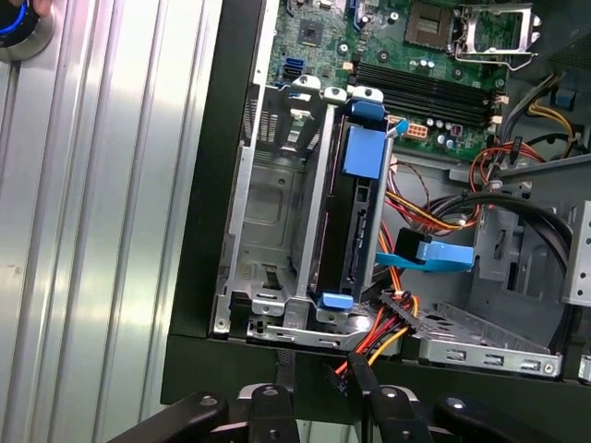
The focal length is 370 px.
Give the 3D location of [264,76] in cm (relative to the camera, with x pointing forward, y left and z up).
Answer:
(18.3, 1.6, 7.6)

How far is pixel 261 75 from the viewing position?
0.18 m

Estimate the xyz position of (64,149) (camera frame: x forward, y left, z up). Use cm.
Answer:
(33.3, 21.3, 7.1)

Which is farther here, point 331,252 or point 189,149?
point 189,149

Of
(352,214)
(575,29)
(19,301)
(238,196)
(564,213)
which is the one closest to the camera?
(238,196)

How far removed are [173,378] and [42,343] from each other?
0.24 metres

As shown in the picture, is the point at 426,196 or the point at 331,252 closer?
the point at 331,252

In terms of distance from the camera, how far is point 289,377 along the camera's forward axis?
129 mm

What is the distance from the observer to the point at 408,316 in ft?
0.60

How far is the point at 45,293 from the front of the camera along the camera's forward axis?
33.4 centimetres

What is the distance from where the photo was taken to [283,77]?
333 millimetres

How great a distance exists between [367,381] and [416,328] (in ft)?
0.22

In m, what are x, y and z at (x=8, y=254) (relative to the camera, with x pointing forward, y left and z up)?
(0.329, 0.262, -0.025)

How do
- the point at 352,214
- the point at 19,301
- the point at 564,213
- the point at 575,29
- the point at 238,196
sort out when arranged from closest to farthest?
the point at 238,196 → the point at 352,214 → the point at 564,213 → the point at 575,29 → the point at 19,301

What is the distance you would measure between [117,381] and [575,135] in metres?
0.47

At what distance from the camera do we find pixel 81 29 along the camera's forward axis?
33.3 cm

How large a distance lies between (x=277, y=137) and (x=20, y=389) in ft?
1.08

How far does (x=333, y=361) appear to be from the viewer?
0.18m

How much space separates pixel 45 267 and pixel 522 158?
44.1 centimetres

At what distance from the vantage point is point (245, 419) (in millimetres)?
103

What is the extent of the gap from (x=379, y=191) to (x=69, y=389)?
0.34m

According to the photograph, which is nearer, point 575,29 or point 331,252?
point 331,252

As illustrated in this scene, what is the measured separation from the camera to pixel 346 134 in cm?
20.2
